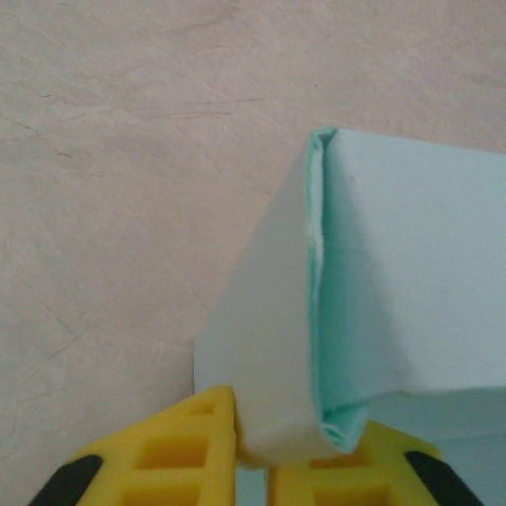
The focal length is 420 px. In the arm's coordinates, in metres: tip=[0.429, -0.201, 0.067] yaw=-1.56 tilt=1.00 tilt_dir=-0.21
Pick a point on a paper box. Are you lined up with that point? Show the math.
Paper box: at (443, 285)
Spot straight below the gripper: (251, 410)
Gap right in the picture ≈ 0.012 m
Gap up in the picture ≈ 0.010 m
Picture right, in the arm's axes = (cos(yaw), sin(yaw)) = (cos(-1.56), sin(-1.56)) = (0.011, -1.000)
Picture up, in the arm's axes = (-sin(yaw), cos(yaw)) = (1.000, 0.011)
Move = gap right × picture right + gap up × picture up = 0.012 × (0.011, -1.000) + 0.010 × (1.000, 0.011) = (0.010, -0.012) m
New position = tip + move = (0.429, -0.201) + (0.010, -0.012) = (0.439, -0.213) m
Length of the move = √(0.010² + (-0.012)²) = 0.016 m
Lined up (within 0.02 m)? 0.016 < 0.02, so yes
